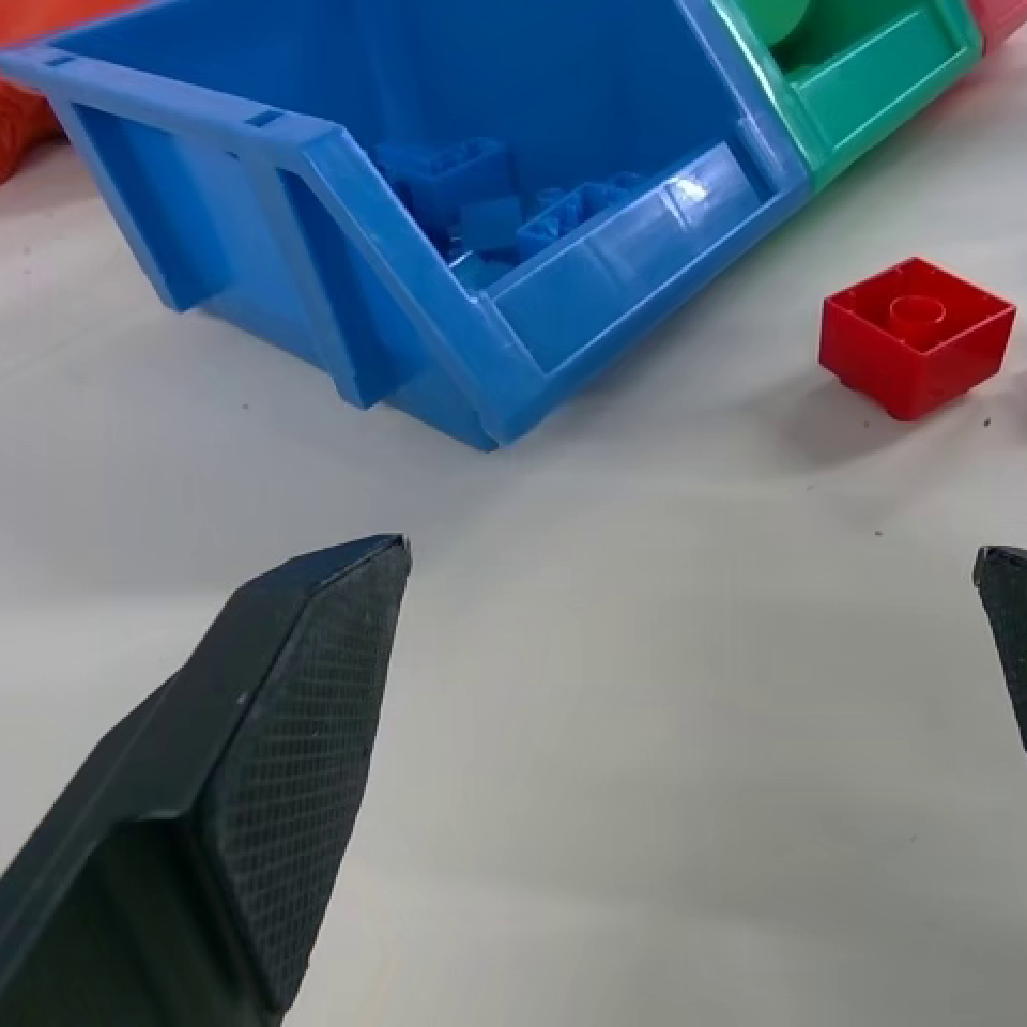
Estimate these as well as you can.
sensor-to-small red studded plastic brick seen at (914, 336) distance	20 centimetres
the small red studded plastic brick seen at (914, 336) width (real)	4 centimetres
